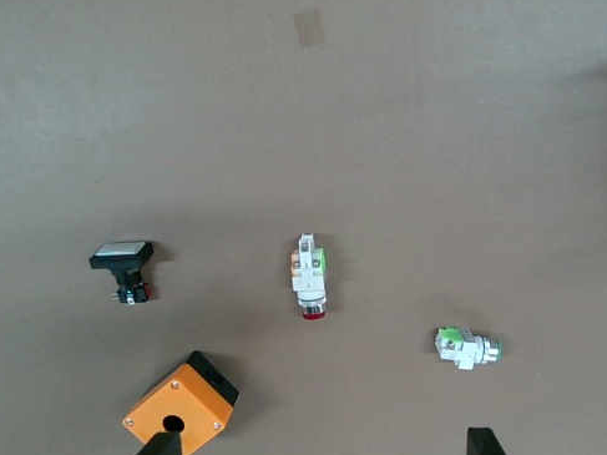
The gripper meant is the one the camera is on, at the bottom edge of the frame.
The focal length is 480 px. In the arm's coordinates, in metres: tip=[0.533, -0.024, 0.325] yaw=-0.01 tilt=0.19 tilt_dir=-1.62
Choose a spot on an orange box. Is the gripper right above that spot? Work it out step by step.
Orange box: pixel (182, 407)
Spot straight below the gripper: (349, 227)
Gap right in the picture ≈ -0.165 m
Gap up in the picture ≈ -0.159 m
Picture right, in the arm's axes = (cos(yaw), sin(yaw)) = (cos(-0.01), sin(-0.01)) = (1.000, -0.010)
Picture up, in the arm's axes = (-sin(yaw), cos(yaw)) = (0.010, 1.000)
Move = gap right * picture right + gap up * picture up = -0.165 * (1.000, -0.010) + (-0.159) * (0.010, 1.000) = (-0.167, -0.157) m
Goal = tip + move = (0.533, -0.024) + (-0.167, -0.157) = (0.366, -0.181) m
Length of the move = sqrt((-0.167)^2 + (-0.157)^2) = 0.229 m
Lined up (within 0.02 m)? 0.229 >= 0.02, so no
